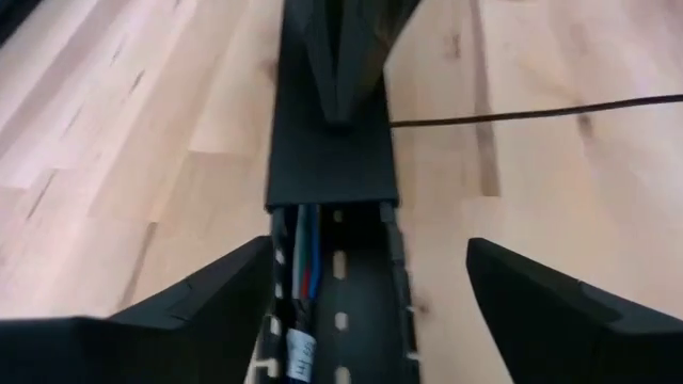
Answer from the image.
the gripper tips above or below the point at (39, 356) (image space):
above
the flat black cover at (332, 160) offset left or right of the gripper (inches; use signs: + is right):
-0.6
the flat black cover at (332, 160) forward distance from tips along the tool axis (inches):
1.2
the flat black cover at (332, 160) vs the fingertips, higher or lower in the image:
higher
